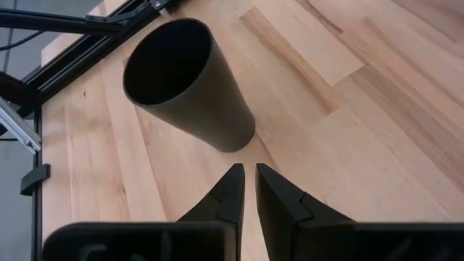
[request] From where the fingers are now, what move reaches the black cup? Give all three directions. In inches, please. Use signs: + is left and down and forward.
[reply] [+2.2, -1.0, +4.9]
